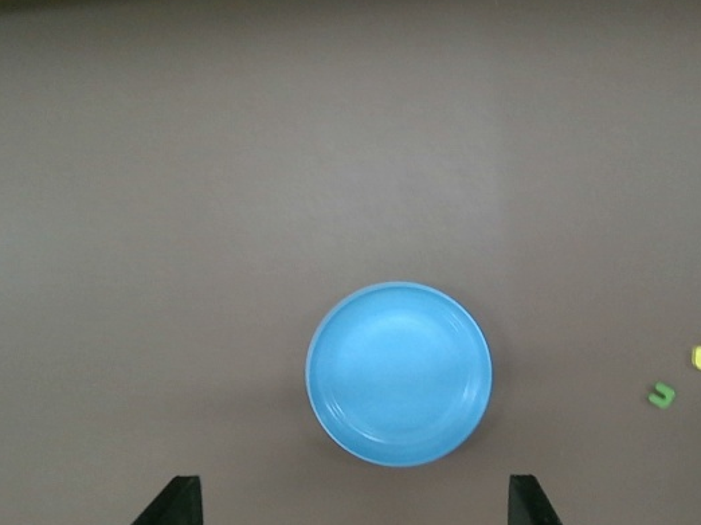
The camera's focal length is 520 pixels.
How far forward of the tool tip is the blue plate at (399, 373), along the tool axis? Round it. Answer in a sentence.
The remaining forward travel before the fingers are even with the blue plate at (399, 373) is 16 inches.
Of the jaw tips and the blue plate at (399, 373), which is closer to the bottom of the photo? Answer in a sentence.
The jaw tips are closer to the bottom edge than the blue plate at (399, 373).
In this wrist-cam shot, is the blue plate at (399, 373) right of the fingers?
yes
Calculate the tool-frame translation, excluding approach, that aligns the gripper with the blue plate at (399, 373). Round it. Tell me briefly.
Go 1 inch to the right and 3 inches down.
